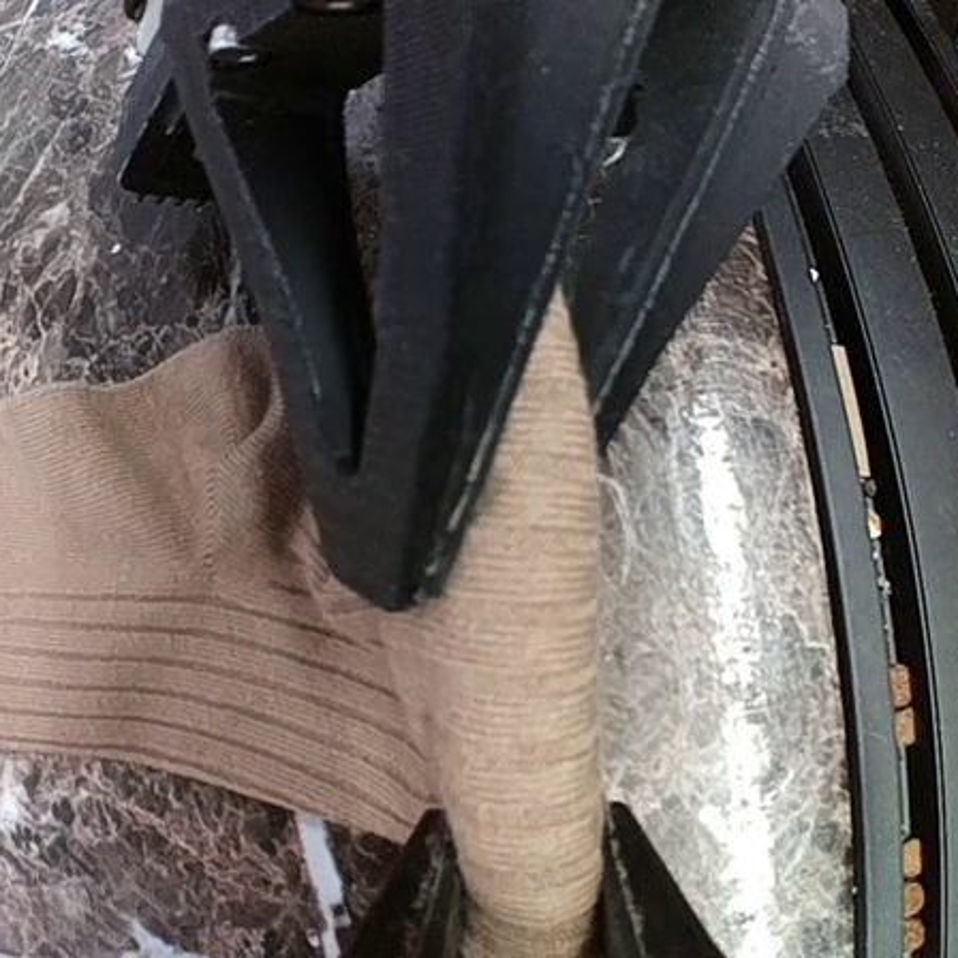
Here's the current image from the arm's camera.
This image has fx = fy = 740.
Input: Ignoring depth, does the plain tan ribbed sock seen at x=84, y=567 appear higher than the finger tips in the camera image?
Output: Yes.
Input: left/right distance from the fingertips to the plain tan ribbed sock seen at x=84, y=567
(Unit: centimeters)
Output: Left 8.8 cm.
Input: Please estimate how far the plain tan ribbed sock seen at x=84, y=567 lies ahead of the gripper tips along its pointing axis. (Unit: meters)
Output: Approx. 0.045 m.
